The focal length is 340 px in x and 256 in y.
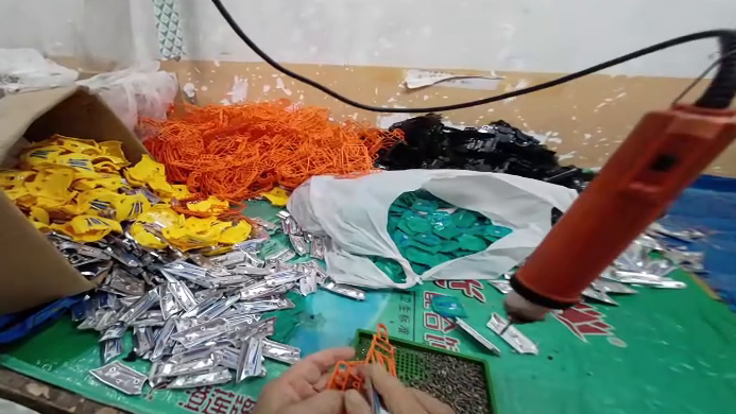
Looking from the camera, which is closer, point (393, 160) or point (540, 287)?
point (540, 287)

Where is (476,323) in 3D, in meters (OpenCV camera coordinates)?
(0.129, 0.193, 0.489)

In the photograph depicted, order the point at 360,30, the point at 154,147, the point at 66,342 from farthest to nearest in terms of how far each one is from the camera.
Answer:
the point at 360,30 → the point at 154,147 → the point at 66,342

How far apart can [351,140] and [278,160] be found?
16.5 centimetres

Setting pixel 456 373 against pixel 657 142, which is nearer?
pixel 657 142

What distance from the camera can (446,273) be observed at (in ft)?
1.810

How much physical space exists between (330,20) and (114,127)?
0.611 m

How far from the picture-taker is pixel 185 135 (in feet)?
2.024

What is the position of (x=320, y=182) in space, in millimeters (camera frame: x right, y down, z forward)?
(-87, -60, 613)

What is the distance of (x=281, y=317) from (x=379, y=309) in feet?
0.438

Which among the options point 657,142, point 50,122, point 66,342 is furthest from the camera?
point 50,122

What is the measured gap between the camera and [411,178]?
0.588m

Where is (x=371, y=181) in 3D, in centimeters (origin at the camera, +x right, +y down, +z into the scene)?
(0.3, -5.9, 58.7)

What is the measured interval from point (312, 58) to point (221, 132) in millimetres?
374

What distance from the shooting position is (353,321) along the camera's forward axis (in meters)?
0.458

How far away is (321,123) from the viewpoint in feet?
2.403

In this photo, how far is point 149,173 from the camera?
53.9 cm

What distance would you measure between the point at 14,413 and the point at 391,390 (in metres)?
0.340

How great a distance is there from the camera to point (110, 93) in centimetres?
51.6

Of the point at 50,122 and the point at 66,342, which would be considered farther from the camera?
the point at 50,122

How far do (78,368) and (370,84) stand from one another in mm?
924

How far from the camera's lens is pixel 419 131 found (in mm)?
832

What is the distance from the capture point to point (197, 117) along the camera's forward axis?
2.402 ft
